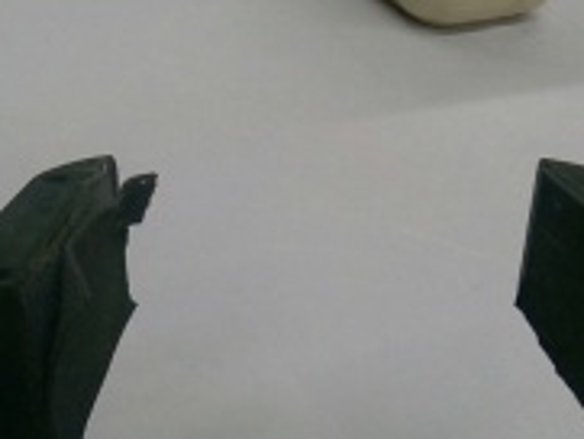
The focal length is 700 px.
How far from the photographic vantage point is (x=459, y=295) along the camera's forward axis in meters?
0.193

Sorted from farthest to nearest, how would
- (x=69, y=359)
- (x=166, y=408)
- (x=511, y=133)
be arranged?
(x=511, y=133), (x=166, y=408), (x=69, y=359)

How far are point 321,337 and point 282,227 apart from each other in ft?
0.133

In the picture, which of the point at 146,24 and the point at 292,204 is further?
the point at 146,24

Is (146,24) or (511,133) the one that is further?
(146,24)

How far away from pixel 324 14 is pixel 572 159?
0.124 meters

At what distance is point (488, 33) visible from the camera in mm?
317

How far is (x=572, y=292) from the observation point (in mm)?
99

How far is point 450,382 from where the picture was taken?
0.558 feet

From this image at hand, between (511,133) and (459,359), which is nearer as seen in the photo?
(459,359)

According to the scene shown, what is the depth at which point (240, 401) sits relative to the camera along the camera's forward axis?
15.8 centimetres

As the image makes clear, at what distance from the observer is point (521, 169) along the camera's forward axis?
242 mm

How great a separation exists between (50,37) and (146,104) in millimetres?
56

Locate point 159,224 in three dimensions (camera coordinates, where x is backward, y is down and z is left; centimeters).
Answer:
(-19.7, 0.2, 3.7)

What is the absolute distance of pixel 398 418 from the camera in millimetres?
160

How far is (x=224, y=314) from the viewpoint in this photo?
6.94 inches

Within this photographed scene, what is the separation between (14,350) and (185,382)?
8.9cm

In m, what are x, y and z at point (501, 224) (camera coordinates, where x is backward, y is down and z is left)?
(-0.218, 0.002, -0.065)

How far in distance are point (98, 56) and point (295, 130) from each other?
3.14 inches

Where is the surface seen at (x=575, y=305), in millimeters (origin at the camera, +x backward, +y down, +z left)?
(-97, 12, -40)

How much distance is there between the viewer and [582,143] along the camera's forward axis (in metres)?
0.260

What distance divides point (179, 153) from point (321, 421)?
0.102 m

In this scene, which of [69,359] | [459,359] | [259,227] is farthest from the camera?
[259,227]
